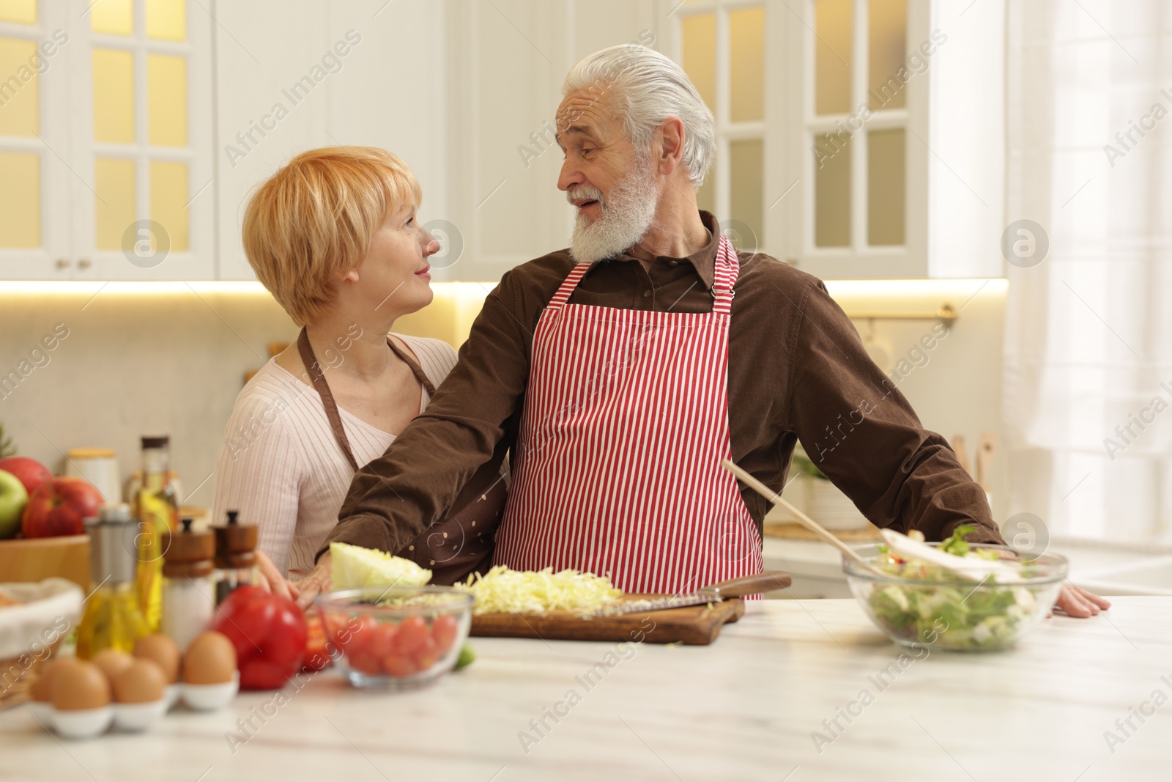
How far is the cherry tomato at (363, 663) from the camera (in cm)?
107.4
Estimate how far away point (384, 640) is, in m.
1.065
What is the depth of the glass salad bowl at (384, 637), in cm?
107.6
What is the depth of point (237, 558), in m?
1.095
